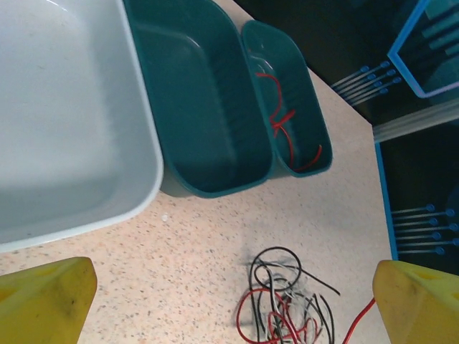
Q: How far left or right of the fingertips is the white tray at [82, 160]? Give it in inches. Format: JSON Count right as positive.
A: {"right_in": -6}
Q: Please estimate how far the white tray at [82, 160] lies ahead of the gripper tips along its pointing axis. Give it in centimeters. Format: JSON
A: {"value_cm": 17}
